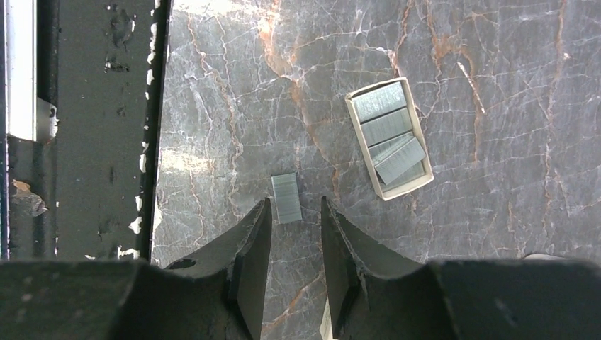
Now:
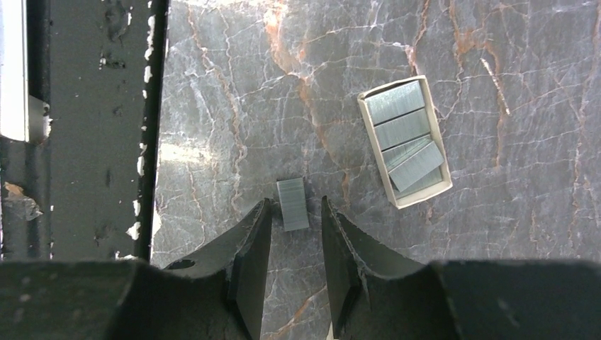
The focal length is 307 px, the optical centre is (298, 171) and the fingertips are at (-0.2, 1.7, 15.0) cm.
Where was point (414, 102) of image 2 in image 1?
[396, 101]
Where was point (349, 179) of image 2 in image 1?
[339, 174]
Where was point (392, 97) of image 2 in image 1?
[377, 97]
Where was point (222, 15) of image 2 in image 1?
[219, 22]
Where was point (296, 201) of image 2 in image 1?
[289, 195]
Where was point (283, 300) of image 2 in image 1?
[278, 291]
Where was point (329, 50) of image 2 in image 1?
[318, 55]
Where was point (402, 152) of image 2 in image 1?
[387, 148]
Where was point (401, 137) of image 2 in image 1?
[386, 134]
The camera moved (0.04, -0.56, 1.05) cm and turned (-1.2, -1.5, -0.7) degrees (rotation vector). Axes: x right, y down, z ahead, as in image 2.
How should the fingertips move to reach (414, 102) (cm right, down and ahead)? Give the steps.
Match in image 1: (396, 101)
Lens distortion: small
Corrected for the turn = (396, 101) rotated by (1.2, 1.5, 0.7) degrees = (406, 95)
Disparity in x = 406 - 414 = -8 px, too small to triangulate
Depth ~ 13.6 cm
Right of the camera = (x - centre x) * depth / focal length = (414 - 298) * 13.6 / 307 = 5.1 cm
Down from the camera = (y - centre y) * depth / focal length = (102 - 171) * 13.6 / 307 = -3.1 cm
Offset = (right, down, depth) - fingertips = (5.1, -3.1, 13.6) - (-0.2, 1.7, 15.0) = (5.3, -4.8, -1.4) cm
Between the fingers? no
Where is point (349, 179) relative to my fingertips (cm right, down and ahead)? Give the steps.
Match in image 1: (339, 174)
Lens distortion: small
Corrected for the turn = (339, 174) rotated by (1.2, 1.5, 0.7) degrees = (347, 168)
Disparity in y = 168 - 179 = -11 px
Pixels from centre = 168 - 171 = -3 px
Depth = (focal length * move down - pixels from centre * move ahead) / disparity = (307 * (-0.56) - (-3) * 1.05) / (-11) = (-171.92 - (-3.15)) / (-11) = -168.77 / (-11) = 15.3 cm
Right of the camera = (x - centre x) * depth / focal length = (349 - 298) * 15.3 / 307 = 2.5 cm
Down from the camera = (y - centre y) * depth / focal length = (179 - 171) * 15.3 / 307 = 0.4 cm
Offset = (right, down, depth) - fingertips = (2.5, 0.4, 15.3) - (-0.2, 1.7, 15.0) = (2.7, -1.3, 0.3) cm
Between the fingers? maybe
